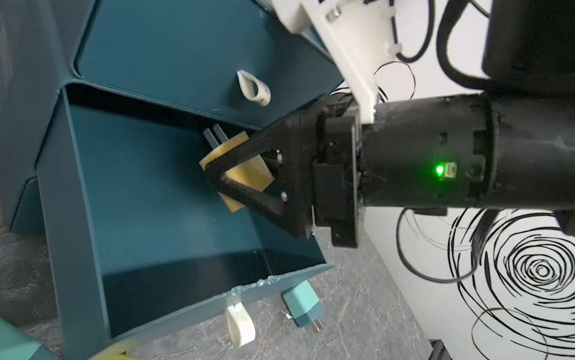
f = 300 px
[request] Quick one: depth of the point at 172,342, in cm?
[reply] about 24.9 cm
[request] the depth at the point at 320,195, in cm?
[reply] about 15.8 cm
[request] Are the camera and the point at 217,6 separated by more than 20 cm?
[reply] no
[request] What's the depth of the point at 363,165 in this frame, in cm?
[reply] about 16.8 cm
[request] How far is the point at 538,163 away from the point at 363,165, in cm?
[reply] about 7.2 cm
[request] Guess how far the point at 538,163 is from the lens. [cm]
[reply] about 14.7 cm
